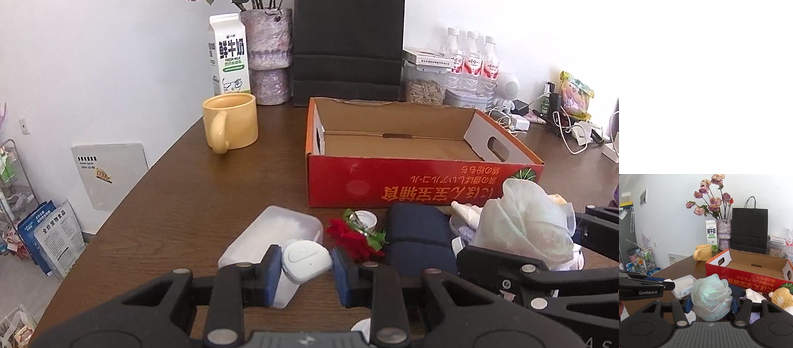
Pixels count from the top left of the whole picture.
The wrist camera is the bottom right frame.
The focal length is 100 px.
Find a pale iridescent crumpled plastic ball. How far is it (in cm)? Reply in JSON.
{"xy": [710, 297], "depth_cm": 10.5}
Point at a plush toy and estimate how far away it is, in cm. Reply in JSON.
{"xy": [786, 300], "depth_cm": 18.4}
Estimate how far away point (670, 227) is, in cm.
112.4
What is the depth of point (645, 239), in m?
1.636
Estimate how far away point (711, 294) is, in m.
0.108
